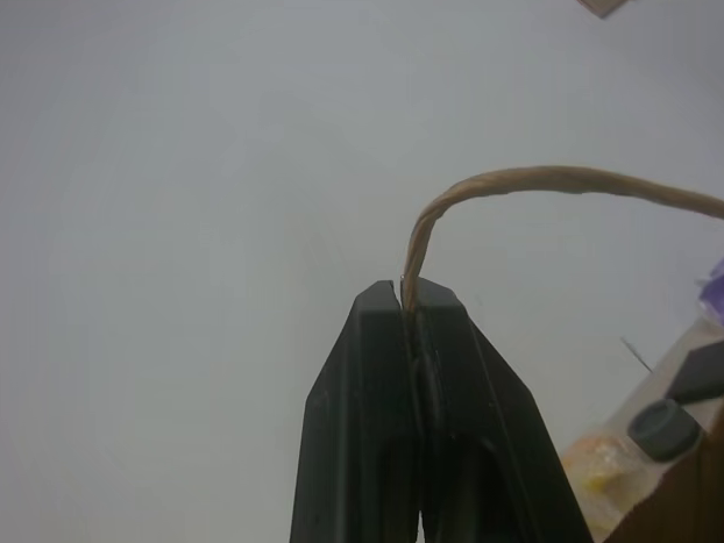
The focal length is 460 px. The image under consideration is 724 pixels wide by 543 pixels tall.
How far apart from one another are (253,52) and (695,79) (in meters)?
0.825

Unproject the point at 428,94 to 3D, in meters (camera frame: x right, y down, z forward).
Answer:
(0.119, -0.318, 0.821)

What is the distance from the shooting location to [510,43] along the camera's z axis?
0.859 metres

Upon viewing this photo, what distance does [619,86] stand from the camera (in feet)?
2.768

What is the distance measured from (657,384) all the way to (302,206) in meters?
0.591

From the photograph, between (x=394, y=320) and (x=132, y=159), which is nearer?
(x=394, y=320)

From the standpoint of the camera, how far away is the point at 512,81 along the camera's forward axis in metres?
0.834

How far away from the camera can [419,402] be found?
64 mm

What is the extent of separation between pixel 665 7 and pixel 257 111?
0.824 m

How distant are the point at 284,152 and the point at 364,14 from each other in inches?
12.74

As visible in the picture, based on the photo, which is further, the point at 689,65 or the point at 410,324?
the point at 689,65

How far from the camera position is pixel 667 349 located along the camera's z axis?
0.691 m

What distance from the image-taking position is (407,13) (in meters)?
0.866

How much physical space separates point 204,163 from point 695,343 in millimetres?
803

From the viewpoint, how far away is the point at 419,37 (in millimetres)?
853

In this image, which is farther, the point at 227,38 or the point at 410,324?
the point at 227,38

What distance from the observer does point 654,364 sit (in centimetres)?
68.3

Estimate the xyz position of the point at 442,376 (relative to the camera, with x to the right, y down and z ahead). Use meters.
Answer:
(0.011, 0.015, 0.064)

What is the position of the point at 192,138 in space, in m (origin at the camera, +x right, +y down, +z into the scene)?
(-0.292, -0.229, 0.786)

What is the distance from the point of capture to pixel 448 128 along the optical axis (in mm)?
803

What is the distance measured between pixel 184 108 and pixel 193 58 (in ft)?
0.335
